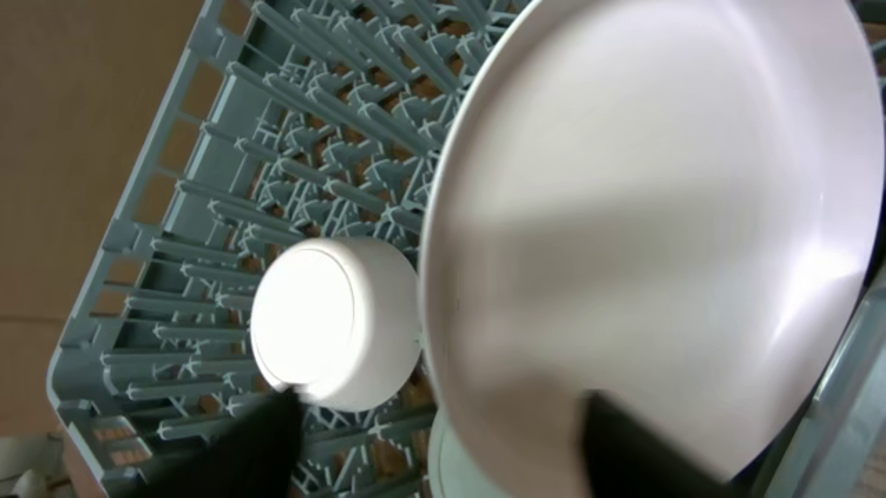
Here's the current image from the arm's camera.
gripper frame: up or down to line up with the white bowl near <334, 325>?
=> down
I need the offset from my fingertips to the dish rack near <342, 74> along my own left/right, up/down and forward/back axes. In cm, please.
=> left: 9.9; up: 3.6; forward: 38.9
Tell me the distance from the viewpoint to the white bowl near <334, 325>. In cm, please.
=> 25.8
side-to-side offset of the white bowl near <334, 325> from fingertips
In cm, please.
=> left: 6.3
